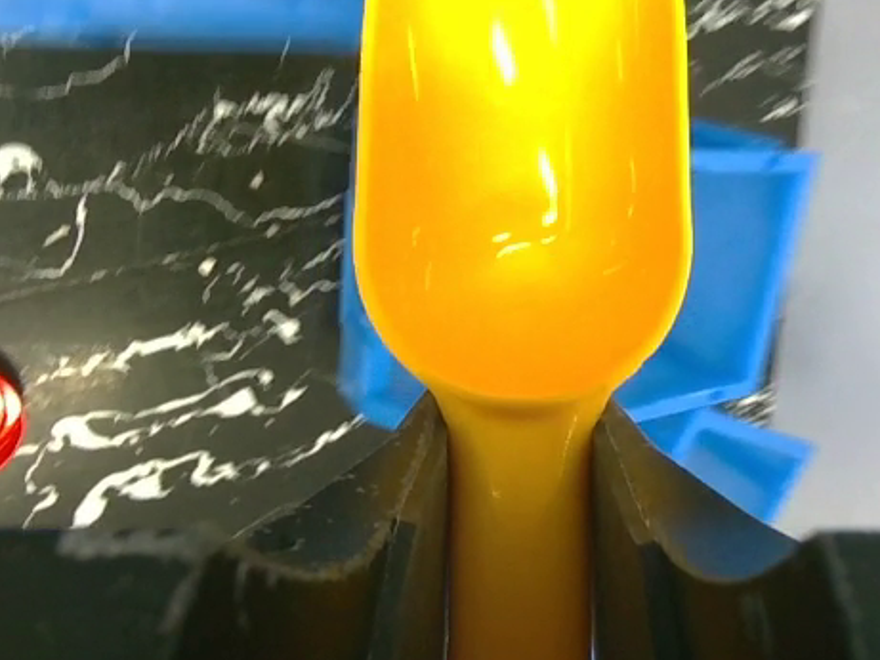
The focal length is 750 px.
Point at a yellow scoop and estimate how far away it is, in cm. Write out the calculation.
Position in the image: (522, 203)
Edges: (359, 284), (684, 284)
Span in pixels = 684 - 359 = 325 px
True span: about 5.2 cm
Depth = focal length * true span / span in pixels = 750 * 5.2 / 325 = 12.0 cm
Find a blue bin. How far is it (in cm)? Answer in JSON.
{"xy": [762, 170], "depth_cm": 39.7}
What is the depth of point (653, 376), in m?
0.45
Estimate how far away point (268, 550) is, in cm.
6.6
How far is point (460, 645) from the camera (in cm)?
11.6
